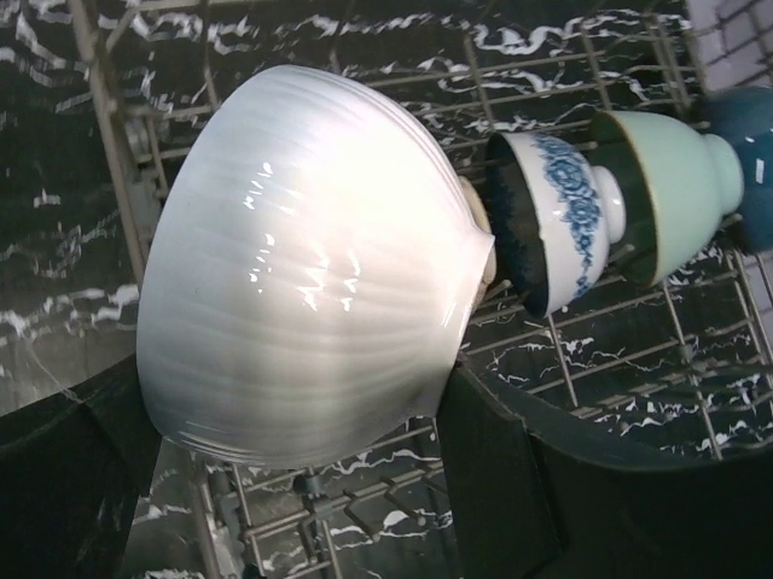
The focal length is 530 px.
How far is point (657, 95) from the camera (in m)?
0.47
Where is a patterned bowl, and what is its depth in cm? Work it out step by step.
Position in the image: (552, 198)
Edges: (530, 134), (583, 292)
Apparent size = √((583 − 530)² + (292 − 134)²) = 167 px
True size ≈ 9.3 cm
Distance = focal length × true size ÷ apparent size = 530 × 9.3 ÷ 167 = 29.5 cm
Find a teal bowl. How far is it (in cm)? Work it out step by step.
Position in the image: (674, 165)
Edges: (653, 114), (689, 259)
Apparent size = √((689 − 653)² + (259 − 114)²) = 149 px
True size ≈ 9.1 cm
Distance = focal length × true size ÷ apparent size = 530 × 9.1 ÷ 149 = 32.4 cm
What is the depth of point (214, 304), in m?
0.11
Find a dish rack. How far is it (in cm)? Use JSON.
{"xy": [738, 380], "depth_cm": 45.5}
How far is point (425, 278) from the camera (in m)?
0.12
